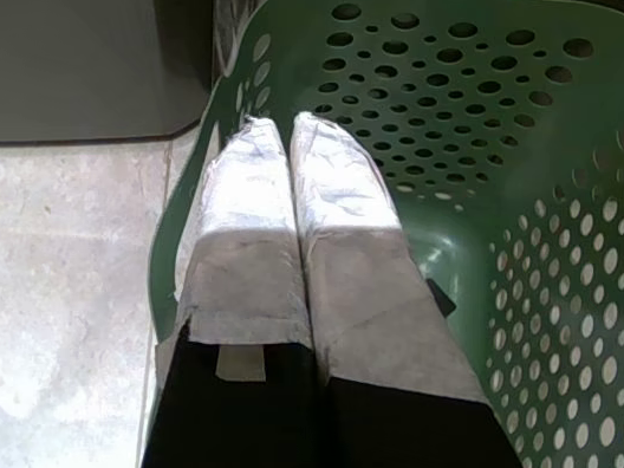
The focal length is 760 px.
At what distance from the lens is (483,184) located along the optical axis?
0.701m

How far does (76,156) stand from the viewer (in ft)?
2.522

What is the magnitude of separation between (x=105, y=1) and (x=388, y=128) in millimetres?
253

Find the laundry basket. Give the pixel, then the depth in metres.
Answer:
(563, 218), 0.632 metres

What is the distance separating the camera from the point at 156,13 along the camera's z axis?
1.909ft

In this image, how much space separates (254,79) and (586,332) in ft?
0.980

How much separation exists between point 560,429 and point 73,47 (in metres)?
0.480

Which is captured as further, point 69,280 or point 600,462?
point 69,280

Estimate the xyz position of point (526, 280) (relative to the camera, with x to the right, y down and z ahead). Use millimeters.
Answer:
(181, 38, 683)

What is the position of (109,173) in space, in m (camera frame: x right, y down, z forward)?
(-0.211, -0.063, 0.768)

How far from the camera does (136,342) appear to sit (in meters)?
0.716

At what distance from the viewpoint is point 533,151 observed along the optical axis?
63.3 cm

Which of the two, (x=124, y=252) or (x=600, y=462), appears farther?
(x=124, y=252)

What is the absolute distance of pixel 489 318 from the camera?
2.448 feet

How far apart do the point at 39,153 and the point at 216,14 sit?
271 millimetres

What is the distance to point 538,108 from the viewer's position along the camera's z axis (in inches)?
23.04

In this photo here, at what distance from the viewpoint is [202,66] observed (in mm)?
675
